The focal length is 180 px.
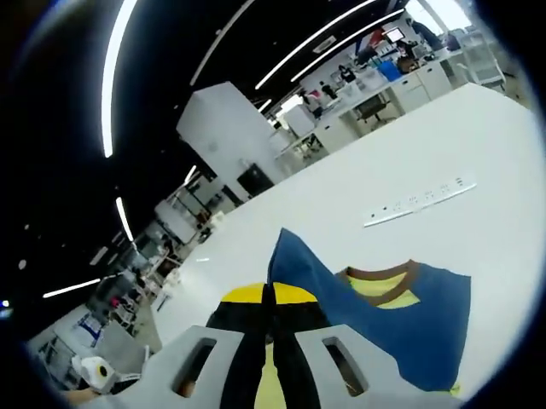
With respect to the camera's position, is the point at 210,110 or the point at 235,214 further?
the point at 210,110

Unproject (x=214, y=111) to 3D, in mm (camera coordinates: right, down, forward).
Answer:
(-898, -1544, 2590)

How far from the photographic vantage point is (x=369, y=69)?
1389mm

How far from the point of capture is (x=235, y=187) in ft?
11.186

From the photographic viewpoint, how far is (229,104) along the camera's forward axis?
2843mm

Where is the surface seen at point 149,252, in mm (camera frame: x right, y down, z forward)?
(-4406, 1757, 5455)

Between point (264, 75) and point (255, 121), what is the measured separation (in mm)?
2212

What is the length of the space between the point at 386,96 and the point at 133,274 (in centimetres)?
858.4

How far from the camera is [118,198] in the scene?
314.9cm

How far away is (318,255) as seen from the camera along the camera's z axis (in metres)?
0.415

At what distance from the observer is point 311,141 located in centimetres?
394.7

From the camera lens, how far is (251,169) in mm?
2728

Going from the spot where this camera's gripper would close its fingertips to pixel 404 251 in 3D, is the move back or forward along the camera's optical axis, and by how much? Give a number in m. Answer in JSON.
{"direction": "forward", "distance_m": 0.113}

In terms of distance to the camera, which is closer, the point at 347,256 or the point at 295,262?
the point at 295,262

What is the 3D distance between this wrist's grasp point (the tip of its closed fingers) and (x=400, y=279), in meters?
0.214

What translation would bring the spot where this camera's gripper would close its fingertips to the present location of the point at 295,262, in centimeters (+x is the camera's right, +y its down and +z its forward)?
(0.9, -1.2, 0.5)

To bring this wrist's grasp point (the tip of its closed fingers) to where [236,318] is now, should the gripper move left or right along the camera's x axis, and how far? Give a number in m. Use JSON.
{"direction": "left", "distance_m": 0.026}

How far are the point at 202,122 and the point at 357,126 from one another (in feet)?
8.445

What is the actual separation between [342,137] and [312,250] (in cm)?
198.2

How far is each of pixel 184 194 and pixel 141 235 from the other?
252.2 centimetres

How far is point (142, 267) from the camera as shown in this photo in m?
5.155

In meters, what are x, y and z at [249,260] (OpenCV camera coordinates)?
(-0.074, 0.207, 0.652)

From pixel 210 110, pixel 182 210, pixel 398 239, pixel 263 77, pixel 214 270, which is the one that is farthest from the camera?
pixel 182 210

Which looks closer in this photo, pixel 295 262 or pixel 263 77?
pixel 295 262

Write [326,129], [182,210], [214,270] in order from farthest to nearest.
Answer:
[182,210], [326,129], [214,270]

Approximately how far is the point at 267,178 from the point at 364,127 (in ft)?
6.478

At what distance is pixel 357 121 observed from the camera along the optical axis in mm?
2437
